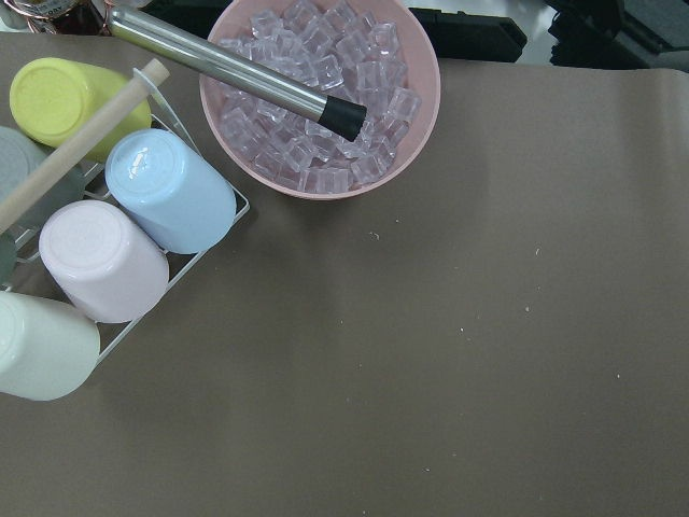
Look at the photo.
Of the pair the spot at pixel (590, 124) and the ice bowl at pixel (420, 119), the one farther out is the spot at pixel (590, 124).
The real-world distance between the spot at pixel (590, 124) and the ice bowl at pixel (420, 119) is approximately 212 millimetres.
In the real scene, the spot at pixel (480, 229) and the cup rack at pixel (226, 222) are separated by 259 millimetres, point to point.
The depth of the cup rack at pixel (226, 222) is 397 millimetres.
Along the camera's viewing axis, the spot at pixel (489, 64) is 534 millimetres out.
